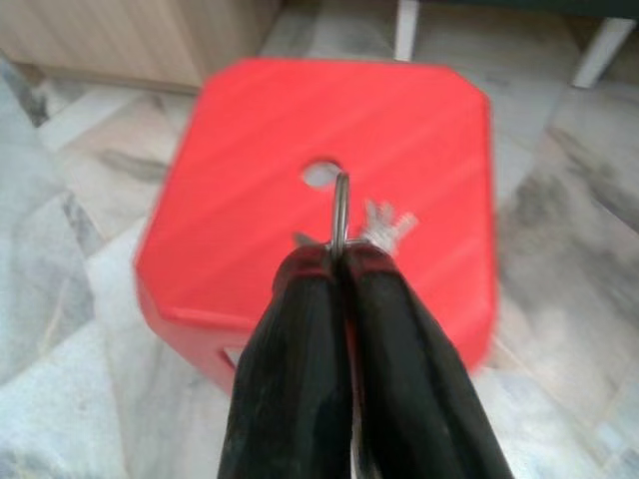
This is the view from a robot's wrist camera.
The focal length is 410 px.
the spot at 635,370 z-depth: 63.0 centimetres
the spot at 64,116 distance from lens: 99.3 centimetres
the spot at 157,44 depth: 79.6 centimetres
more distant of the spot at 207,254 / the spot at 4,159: the spot at 4,159
